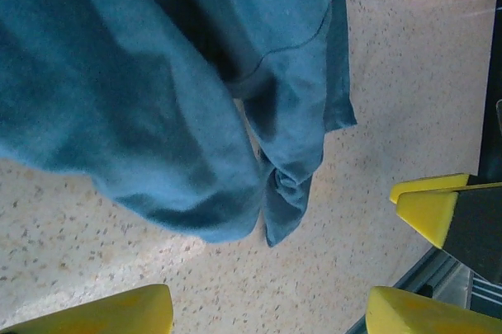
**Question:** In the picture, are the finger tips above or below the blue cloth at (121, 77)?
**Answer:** below

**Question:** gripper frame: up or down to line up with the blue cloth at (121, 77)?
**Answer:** up

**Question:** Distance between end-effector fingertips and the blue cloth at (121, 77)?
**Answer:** approximately 82 mm

